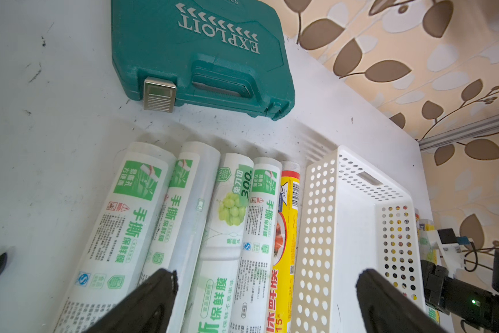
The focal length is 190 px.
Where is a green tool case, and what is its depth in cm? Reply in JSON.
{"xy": [207, 44], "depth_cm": 25.2}
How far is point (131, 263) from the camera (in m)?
0.166
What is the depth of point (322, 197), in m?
0.317
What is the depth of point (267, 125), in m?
0.350
